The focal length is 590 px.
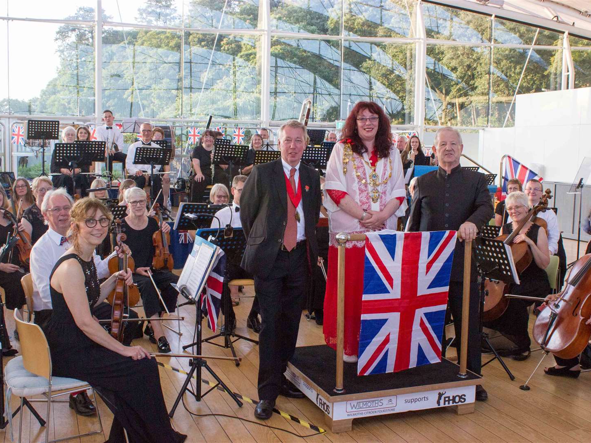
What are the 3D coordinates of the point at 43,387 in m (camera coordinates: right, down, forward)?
(-1.17, 0.77, 2.75)

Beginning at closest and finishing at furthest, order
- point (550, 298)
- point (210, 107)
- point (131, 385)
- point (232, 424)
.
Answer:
point (131, 385)
point (232, 424)
point (550, 298)
point (210, 107)

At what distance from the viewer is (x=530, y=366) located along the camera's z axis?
4.47 meters

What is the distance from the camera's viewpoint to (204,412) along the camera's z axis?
11.5ft

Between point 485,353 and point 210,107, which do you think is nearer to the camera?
point 485,353

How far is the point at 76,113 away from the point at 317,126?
19.5 ft

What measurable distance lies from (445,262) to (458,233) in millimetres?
184

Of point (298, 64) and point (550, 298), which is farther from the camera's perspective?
point (298, 64)

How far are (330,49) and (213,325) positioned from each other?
12.3 meters

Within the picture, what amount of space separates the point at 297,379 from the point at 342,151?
1.43 meters

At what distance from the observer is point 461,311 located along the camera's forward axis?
3701 mm

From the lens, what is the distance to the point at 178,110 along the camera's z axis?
14.3 m

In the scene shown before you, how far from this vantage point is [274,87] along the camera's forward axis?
15.0m

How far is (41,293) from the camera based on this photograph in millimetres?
3548

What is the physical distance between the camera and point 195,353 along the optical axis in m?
4.30

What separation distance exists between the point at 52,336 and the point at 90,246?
1.55ft

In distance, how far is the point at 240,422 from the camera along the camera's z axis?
3381 millimetres

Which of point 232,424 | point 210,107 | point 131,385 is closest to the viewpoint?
point 131,385

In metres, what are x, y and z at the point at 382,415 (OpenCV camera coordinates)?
(0.51, 1.14, 3.49)

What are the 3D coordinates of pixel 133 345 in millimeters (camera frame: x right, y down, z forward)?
(-1314, 1005, 4796)

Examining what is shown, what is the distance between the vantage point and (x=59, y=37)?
13.3m

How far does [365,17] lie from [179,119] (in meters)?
5.67

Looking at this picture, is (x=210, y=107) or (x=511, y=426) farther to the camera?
(x=210, y=107)
